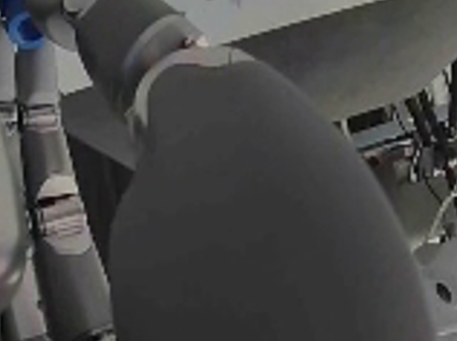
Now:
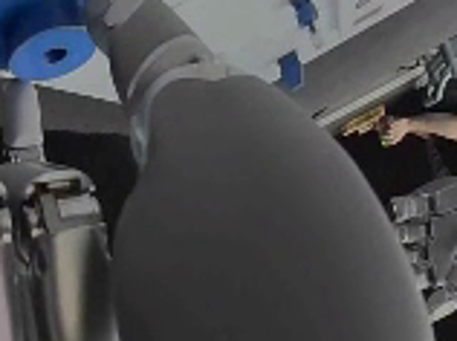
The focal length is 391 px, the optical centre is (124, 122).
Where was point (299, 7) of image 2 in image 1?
out of view
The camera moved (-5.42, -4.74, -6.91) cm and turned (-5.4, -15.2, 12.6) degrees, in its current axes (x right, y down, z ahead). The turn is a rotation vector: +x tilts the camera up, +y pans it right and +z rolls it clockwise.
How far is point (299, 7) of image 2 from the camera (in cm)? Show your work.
Match in image 1: out of view, so can't triangulate
Depth by eye ≈ 21.0 cm
